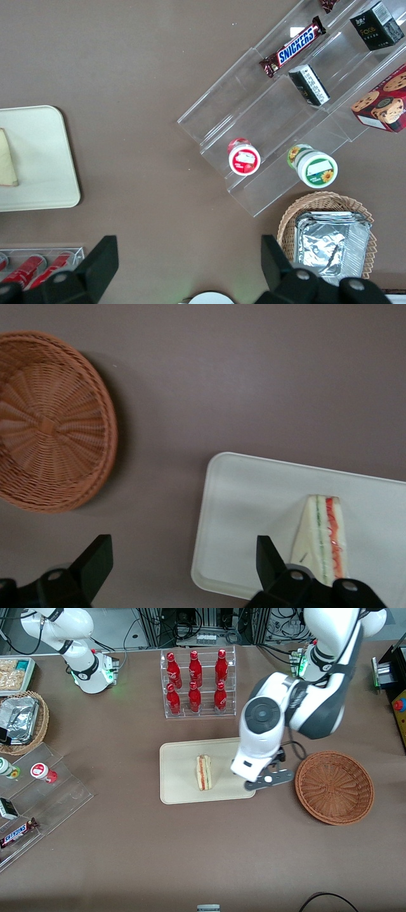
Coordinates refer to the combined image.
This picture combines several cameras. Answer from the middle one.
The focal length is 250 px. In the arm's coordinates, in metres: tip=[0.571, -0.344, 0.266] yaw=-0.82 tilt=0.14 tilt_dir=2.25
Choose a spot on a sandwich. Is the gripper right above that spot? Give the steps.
Sandwich: at (322, 537)
Where the gripper would land: (217, 466)
Error right in the picture ≈ 0.159 m
Error up in the picture ≈ -0.095 m
Picture right, in the arm's axes = (cos(yaw), sin(yaw)) = (cos(-0.82), sin(-0.82)) = (0.682, -0.731)
Picture up, in the arm's axes = (-sin(yaw), cos(yaw)) = (0.731, 0.682)
Move = error right × picture right + error up × picture up = 0.159 × (0.682, -0.731) + (-0.095) × (0.731, 0.682) = (0.039, -0.181) m
Goal = tip + move = (0.571, -0.344) + (0.039, -0.181) = (0.610, -0.525) m
Length of the move = √(0.039² + (-0.181)²) = 0.185 m
Lined up (within 0.02 m)? 0.185 ≥ 0.02, so no
